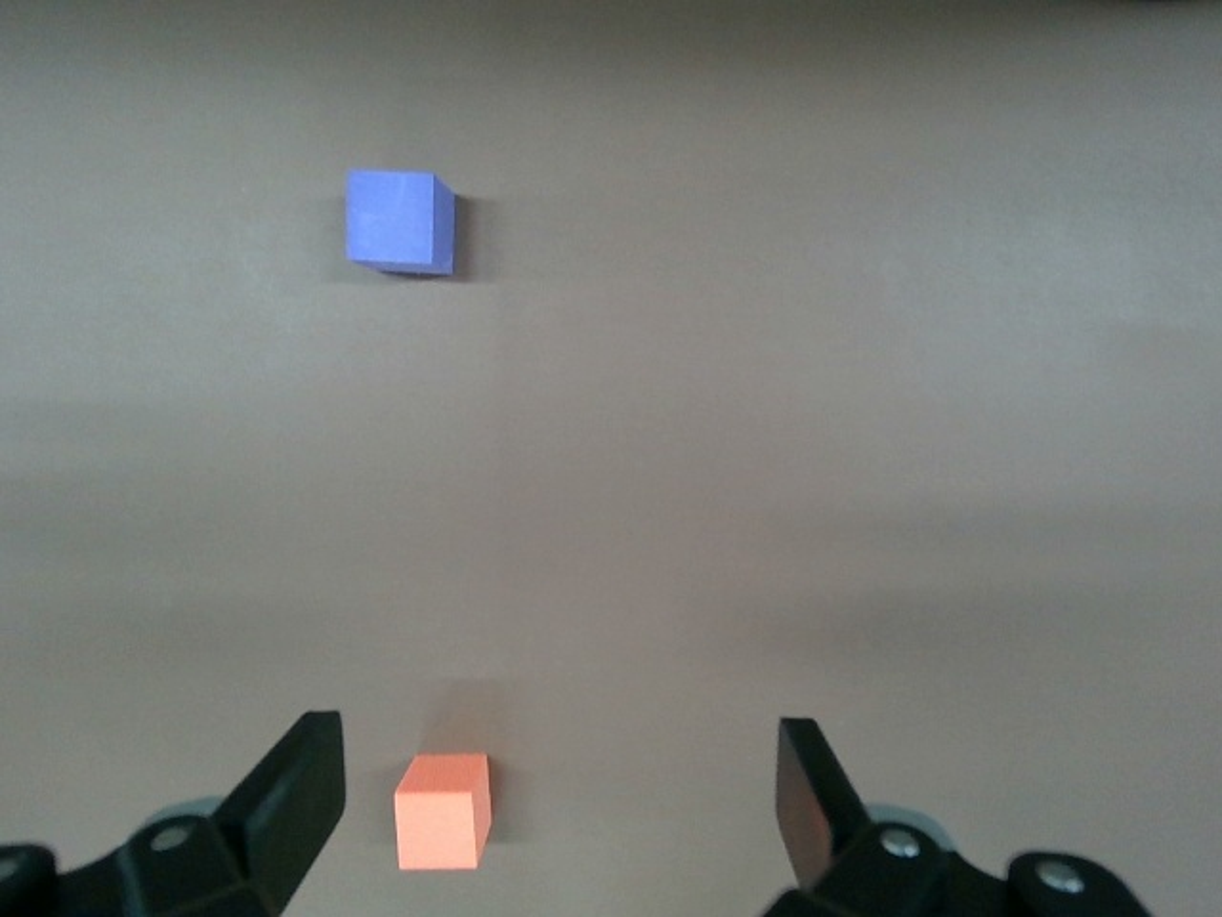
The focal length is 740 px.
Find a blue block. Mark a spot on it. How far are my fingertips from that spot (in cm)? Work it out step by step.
Where the fingertips would meet: at (567, 730), depth ≈ 16.4 cm
Blue block: at (401, 211), depth ≈ 49.9 cm
Forward = object depth - fingertip depth = 49.9 - 16.4 = 33.5 cm
Right of the fingertips ≈ -13.4 cm
Down from the fingertips ≈ -22.9 cm
Straight-line distance = √(forward² + right² + down²) = √(33.5² + (-13.4)² + (-22.9)²) = 42.7 cm
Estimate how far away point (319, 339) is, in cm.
56.8
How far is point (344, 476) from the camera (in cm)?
58.2
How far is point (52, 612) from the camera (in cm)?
59.8
